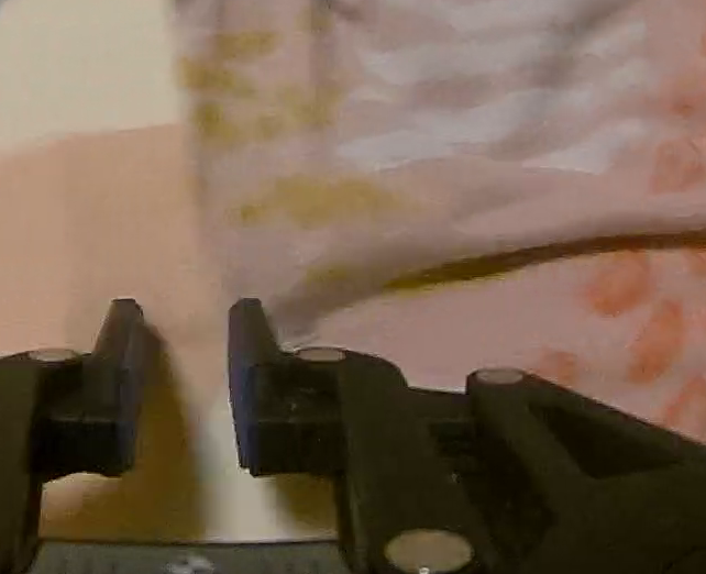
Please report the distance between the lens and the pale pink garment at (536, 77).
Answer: Roughly 16.5 centimetres from the viewpoint.
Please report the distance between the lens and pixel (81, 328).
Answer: Roughly 15.4 centimetres from the viewpoint.
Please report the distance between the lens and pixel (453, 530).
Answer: Roughly 7.1 centimetres from the viewpoint.
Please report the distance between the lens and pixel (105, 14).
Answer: Roughly 20.2 centimetres from the viewpoint.
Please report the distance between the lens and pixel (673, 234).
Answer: Roughly 15.5 centimetres from the viewpoint.
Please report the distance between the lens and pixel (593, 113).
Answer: Roughly 16.4 centimetres from the viewpoint.
